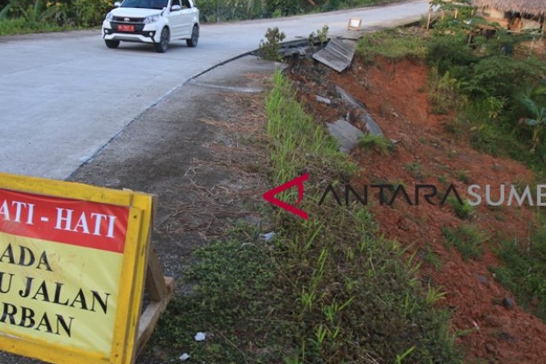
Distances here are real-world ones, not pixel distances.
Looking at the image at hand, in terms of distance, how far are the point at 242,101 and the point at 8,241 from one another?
6.36m

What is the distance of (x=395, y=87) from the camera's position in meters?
15.2

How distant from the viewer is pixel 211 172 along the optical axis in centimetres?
580

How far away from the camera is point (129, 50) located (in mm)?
14830

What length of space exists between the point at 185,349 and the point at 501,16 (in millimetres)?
20396

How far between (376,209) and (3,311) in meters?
4.92

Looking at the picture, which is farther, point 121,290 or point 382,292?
point 382,292

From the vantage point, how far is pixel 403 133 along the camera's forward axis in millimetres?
12457

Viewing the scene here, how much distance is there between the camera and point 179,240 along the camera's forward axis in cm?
440

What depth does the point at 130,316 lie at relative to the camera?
2.71m

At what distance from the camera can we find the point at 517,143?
13.8 m

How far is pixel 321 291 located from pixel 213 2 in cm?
2806

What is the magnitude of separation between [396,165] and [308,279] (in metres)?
5.95

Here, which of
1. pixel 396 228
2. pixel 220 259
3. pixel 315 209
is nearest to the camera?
pixel 220 259

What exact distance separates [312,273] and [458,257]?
3.77 metres

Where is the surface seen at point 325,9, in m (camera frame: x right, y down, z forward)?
(3.01, -10.01, 32.50)

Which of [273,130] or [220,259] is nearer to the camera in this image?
[220,259]

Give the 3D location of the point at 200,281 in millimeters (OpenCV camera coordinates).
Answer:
(-508, 698, 3865)

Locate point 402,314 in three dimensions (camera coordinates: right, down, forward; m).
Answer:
(0.95, 0.98, 4.08)

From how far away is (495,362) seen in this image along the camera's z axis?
16.6 ft

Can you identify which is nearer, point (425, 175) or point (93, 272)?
point (93, 272)

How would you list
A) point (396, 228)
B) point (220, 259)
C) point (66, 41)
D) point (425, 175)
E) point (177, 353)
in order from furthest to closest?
point (66, 41) → point (425, 175) → point (396, 228) → point (220, 259) → point (177, 353)

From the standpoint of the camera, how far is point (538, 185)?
11553mm
